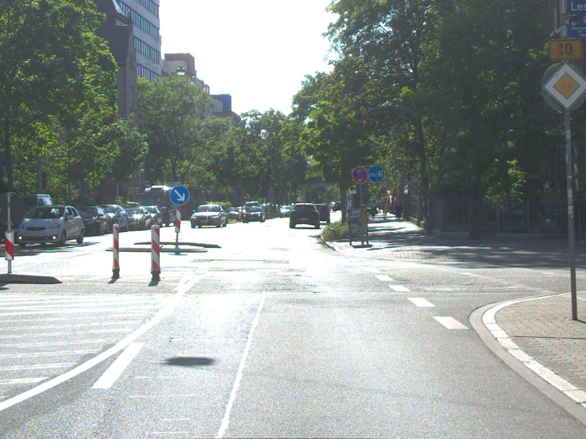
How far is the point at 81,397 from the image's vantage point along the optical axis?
9.50m

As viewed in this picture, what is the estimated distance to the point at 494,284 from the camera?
21890 mm

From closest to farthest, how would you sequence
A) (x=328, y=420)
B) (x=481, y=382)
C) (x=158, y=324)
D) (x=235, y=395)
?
(x=328, y=420) → (x=235, y=395) → (x=481, y=382) → (x=158, y=324)

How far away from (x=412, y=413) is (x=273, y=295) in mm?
10331

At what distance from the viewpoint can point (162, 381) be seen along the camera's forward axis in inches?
409

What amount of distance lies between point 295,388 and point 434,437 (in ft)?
6.66

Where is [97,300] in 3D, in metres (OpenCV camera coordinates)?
(-2.82, 1.16, 18.10)

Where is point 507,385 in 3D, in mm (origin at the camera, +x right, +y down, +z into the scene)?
(1745, 1348, 10254)

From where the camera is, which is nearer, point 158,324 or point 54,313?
point 158,324

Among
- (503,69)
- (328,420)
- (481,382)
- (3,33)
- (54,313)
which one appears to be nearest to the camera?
(328,420)

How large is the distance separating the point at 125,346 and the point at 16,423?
422 centimetres

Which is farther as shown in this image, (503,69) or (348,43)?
(348,43)

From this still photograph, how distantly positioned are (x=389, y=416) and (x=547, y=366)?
10.8 ft

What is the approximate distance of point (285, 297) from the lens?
61.9 ft

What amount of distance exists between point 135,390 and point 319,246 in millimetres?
33357

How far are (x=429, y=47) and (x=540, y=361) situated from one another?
42887 millimetres

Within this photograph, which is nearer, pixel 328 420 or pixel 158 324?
pixel 328 420

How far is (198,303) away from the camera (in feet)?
58.4

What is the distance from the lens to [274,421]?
8.51 m

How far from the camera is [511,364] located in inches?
458

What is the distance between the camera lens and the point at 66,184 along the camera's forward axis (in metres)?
79.0

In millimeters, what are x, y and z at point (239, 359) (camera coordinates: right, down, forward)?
(-500, 1306, 11754)

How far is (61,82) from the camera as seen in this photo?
163 feet
